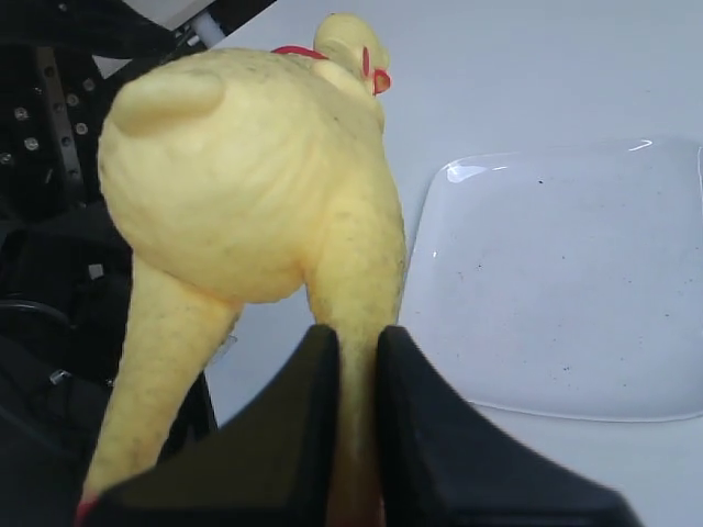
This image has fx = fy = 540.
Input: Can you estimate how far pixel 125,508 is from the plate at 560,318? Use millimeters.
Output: approximately 411 millimeters
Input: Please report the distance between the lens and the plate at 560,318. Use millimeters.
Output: approximately 420 millimeters
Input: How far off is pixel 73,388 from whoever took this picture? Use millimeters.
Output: approximately 574 millimeters
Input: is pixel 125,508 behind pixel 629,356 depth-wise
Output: no
